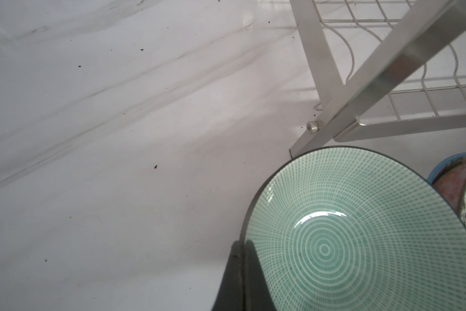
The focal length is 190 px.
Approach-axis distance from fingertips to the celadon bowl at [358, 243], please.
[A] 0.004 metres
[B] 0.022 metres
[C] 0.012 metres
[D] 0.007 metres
B
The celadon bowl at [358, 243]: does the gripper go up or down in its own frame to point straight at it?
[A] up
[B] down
B
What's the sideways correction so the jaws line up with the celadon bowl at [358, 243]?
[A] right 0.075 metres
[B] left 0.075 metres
A
